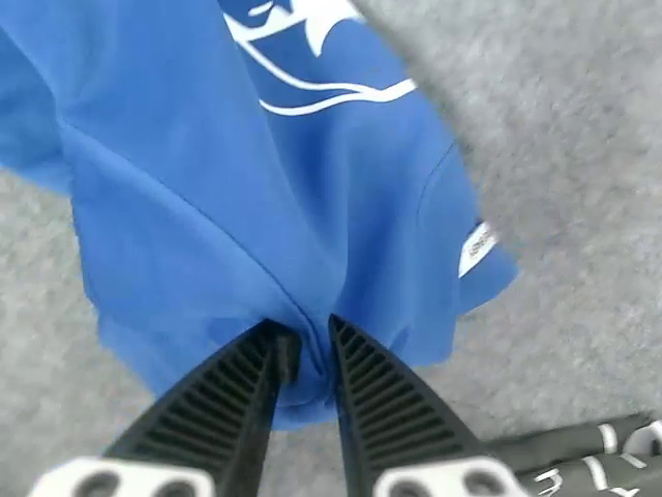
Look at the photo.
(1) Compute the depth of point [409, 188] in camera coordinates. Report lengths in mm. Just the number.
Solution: 196
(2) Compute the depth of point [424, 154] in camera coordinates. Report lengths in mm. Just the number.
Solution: 199
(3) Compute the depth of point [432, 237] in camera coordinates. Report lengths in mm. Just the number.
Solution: 203
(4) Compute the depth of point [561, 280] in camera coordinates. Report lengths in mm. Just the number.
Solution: 248
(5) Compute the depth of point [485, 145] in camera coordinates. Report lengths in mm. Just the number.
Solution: 225
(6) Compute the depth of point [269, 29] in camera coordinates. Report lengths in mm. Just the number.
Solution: 187
